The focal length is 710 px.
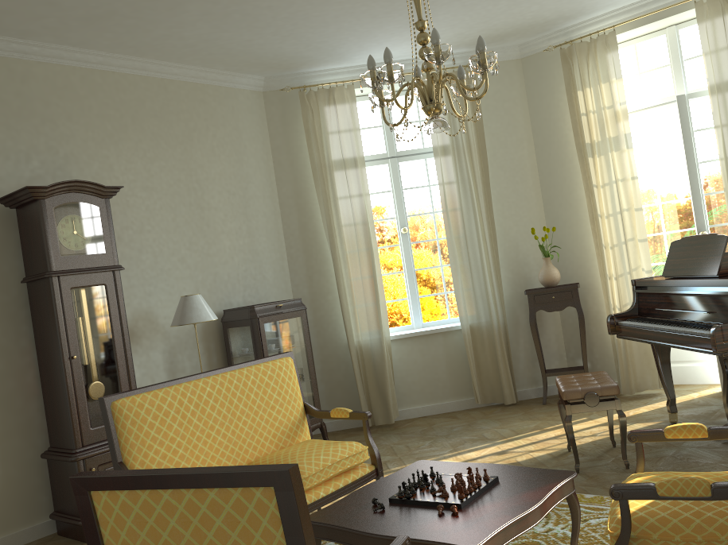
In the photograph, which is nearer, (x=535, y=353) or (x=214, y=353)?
(x=214, y=353)

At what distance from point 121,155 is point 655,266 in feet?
16.7

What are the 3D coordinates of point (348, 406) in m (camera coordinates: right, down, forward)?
(-0.15, 1.35, 7.12)

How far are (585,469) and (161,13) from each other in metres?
4.37

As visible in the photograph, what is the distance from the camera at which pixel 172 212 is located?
613 centimetres

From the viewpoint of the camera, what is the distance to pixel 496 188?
7.27 metres

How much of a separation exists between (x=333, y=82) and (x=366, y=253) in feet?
5.69

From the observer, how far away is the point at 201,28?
5511 millimetres

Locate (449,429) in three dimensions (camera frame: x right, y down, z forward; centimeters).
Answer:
(78, 143, 643)

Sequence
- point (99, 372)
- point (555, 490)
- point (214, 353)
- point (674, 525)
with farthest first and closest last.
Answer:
point (214, 353) > point (99, 372) > point (555, 490) > point (674, 525)

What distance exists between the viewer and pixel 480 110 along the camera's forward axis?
7075 mm

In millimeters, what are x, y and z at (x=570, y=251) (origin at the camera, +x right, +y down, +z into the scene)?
(2088, -214, 7155)

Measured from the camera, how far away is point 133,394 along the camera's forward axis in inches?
143

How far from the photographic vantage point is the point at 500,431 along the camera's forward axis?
607 cm

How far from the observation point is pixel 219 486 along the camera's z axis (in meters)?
1.68

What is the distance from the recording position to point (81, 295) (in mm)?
4918

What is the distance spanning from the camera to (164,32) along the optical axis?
5.46 m

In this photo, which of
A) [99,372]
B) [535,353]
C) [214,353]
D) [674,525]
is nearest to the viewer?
[674,525]

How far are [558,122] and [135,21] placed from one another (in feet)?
13.6

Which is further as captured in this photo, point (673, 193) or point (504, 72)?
point (504, 72)

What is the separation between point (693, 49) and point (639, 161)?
3.65 ft

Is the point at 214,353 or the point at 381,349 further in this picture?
the point at 381,349

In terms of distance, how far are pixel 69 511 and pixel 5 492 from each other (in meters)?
0.48
